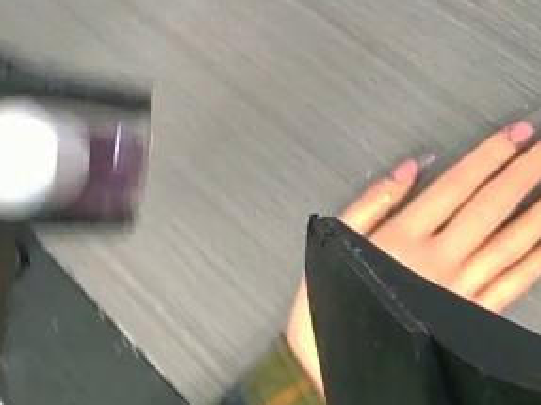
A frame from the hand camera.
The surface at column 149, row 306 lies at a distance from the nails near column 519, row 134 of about 9.1 inches.
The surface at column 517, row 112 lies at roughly 15.2 inches from the camera.
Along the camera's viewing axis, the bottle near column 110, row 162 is 6.2 inches out.
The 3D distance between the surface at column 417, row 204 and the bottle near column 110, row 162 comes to 9.7 inches.
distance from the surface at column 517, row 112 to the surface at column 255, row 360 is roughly 7.7 inches
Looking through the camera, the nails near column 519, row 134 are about 14.6 inches away.
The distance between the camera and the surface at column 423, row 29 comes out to 15.7 inches.
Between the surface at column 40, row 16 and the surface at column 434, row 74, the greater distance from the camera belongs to the surface at column 40, row 16.
